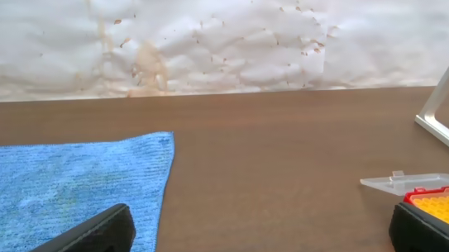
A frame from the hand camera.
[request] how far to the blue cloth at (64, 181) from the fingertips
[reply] I'd put it at 14.2 inches.
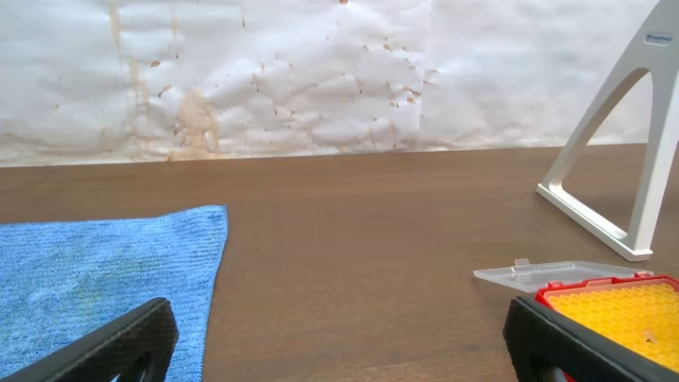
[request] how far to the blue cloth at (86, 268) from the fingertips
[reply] I'd put it at 14.2 inches.
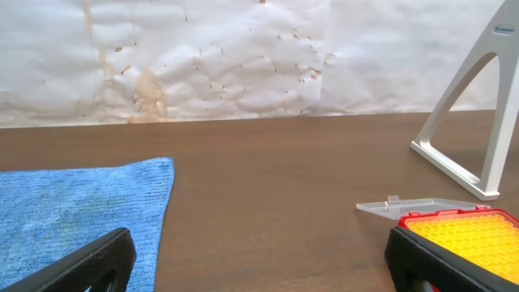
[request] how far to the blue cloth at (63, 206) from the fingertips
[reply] I'd put it at 14.2 inches.
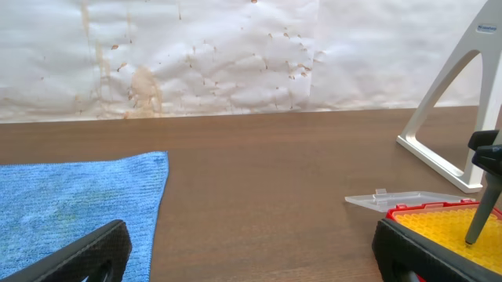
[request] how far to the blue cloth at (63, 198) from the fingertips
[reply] I'd put it at 14.2 inches.
